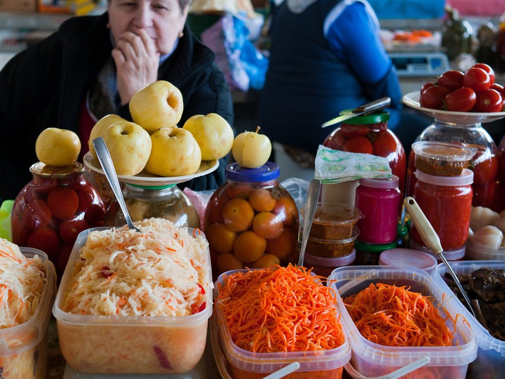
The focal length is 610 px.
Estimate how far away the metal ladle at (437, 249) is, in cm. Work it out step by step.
Opposite edges: (407, 197), (485, 327)
Physical size across the line of sight ≈ 35.5 cm
Apparent size = √((485 - 407)² + (327 - 197)²) = 152 px
Distance = focal length · physical size / apparent size = 610 · 35.5 / 152 = 142.5 cm
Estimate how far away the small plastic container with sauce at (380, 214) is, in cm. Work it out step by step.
Opposite edges: (377, 178), (377, 244)
Physical size across the line of sight ≈ 16.7 cm
Apparent size = 244 - 178 = 66 px
Distance = focal length · physical size / apparent size = 610 · 16.7 / 66 = 154.3 cm
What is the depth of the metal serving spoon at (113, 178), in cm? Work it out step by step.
Opposite edges: (95, 138), (135, 231)
Physical size across the line of sight ≈ 21.8 cm
Apparent size = √((135 - 95)² + (231 - 138)²) = 101 px
Distance = focal length · physical size / apparent size = 610 · 21.8 / 101 = 131.7 cm
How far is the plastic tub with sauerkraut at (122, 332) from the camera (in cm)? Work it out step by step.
Opposite edges: (54, 302), (212, 302)
Physical size across the line of sight ≈ 28.6 cm
Apparent size = 212 - 54 = 158 px
Distance = focal length · physical size / apparent size = 610 · 28.6 / 158 = 110.4 cm
